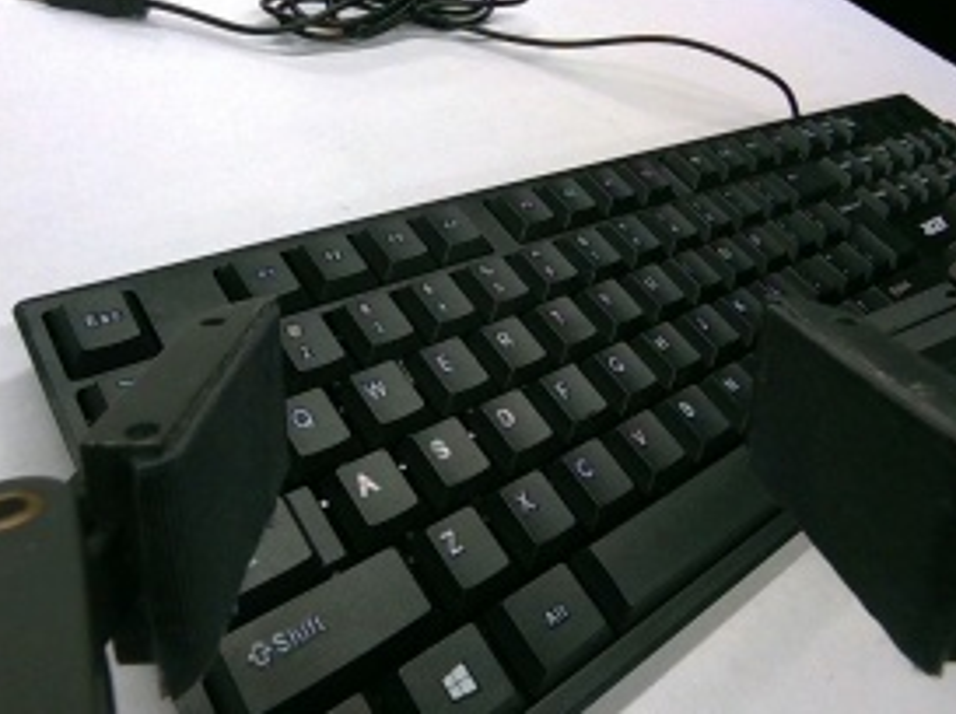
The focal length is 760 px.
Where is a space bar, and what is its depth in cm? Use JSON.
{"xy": [635, 565], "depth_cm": 15.9}
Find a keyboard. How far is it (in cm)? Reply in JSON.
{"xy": [523, 512], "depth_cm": 15.9}
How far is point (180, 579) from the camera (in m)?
0.068
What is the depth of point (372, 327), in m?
0.180
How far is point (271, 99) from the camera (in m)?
0.274
